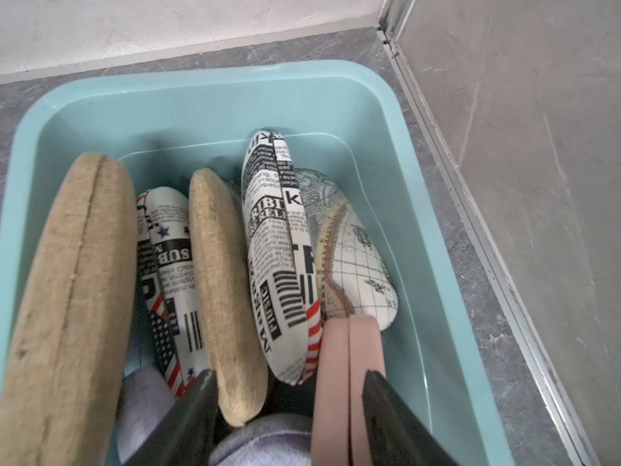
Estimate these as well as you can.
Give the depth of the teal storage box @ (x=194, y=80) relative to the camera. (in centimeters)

Estimated at 15.9 centimeters.

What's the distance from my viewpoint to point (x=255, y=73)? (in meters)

About 0.166 meters from the camera.

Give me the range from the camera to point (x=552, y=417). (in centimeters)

About 30.7 centimeters.

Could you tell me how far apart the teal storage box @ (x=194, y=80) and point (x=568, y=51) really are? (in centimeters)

Around 36.1 centimeters.

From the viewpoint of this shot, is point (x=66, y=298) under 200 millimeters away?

yes

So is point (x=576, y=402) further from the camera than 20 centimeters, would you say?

yes

